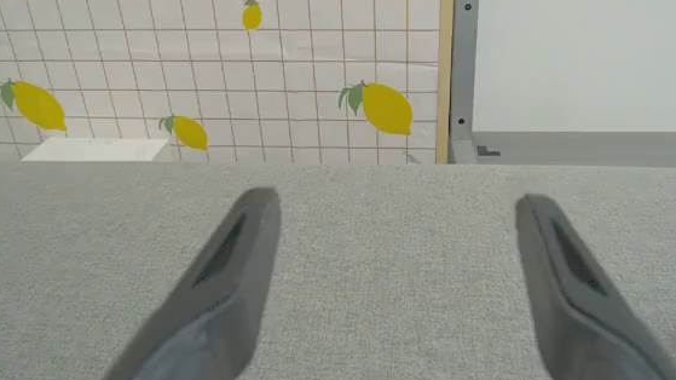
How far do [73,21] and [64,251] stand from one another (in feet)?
2.28

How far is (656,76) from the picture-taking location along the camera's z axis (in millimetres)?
1051

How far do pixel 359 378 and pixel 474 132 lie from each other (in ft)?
3.11

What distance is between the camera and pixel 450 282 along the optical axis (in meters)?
0.33

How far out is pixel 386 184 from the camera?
44.1 centimetres

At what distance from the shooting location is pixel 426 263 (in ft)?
1.13

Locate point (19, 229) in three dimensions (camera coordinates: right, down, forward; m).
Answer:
(-0.203, 0.025, 0.396)

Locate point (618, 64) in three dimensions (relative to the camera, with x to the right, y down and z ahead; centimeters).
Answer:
(51.3, -22.7, 104.7)

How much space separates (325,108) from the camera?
0.97m

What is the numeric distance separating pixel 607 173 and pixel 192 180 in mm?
316

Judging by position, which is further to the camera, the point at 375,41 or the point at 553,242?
the point at 375,41

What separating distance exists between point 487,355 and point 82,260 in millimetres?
236

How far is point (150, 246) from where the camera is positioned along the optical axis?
1.223ft

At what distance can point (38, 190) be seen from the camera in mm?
452

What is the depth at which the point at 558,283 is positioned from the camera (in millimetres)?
88

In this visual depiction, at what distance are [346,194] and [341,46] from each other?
0.54 m

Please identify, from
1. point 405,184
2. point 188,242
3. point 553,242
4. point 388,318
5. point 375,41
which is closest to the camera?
point 553,242

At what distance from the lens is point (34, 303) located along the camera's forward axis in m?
0.33

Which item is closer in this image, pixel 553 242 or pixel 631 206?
pixel 553 242

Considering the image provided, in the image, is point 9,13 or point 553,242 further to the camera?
point 9,13

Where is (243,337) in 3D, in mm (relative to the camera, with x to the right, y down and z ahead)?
(-13, 21, 89)

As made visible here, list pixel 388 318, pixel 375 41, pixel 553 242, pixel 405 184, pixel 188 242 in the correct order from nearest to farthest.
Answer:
pixel 553 242 < pixel 388 318 < pixel 188 242 < pixel 405 184 < pixel 375 41

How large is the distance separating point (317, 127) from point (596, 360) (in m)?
0.93
